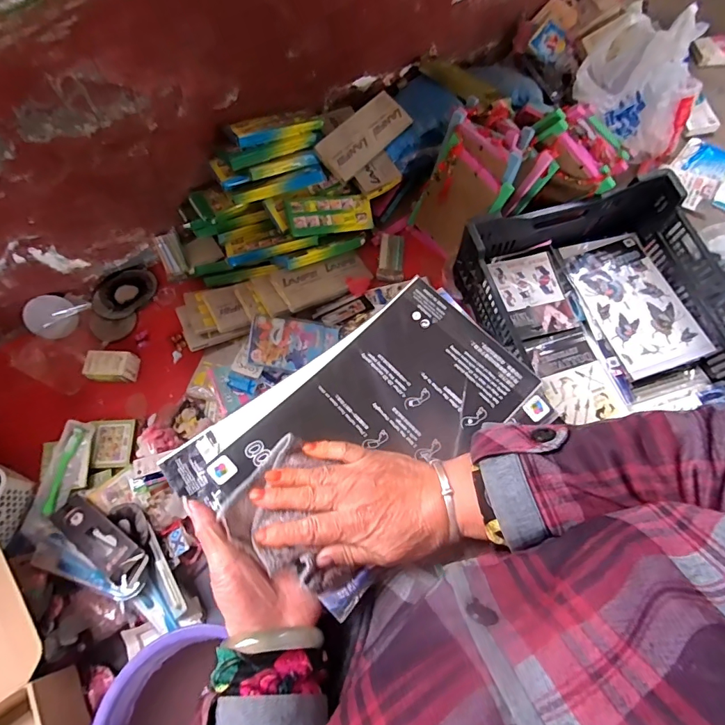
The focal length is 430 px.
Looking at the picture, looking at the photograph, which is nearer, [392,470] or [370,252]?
[392,470]

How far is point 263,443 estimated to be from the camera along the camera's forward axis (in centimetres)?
38.4

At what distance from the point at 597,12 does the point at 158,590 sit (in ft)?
5.166

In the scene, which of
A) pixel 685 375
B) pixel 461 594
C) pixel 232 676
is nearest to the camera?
pixel 461 594

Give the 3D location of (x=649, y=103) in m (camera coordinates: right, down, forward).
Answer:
(0.632, -0.571, 0.943)

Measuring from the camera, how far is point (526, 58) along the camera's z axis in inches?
39.69

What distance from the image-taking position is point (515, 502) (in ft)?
0.990

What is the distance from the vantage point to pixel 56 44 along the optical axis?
0.587 m

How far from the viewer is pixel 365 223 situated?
0.918 meters

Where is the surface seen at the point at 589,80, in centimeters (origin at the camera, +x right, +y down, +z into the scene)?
(49.4, -61.4, 93.3)

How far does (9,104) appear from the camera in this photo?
61.3 centimetres

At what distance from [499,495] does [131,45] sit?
79.1 cm

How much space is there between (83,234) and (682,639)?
3.393 feet

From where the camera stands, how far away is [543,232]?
870 millimetres

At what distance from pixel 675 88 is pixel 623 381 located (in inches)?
27.19

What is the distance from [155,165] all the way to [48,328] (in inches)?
16.05

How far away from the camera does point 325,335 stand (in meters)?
0.866

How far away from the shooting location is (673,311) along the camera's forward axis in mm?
829

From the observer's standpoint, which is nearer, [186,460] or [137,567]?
[186,460]

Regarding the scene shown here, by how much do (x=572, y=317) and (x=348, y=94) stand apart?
66.2 cm

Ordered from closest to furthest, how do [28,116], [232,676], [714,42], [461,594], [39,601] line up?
[461,594] → [232,676] → [28,116] → [39,601] → [714,42]

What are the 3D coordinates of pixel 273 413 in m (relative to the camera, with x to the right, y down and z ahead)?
(-0.082, 0.046, 0.398)

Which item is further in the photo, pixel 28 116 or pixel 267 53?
pixel 267 53
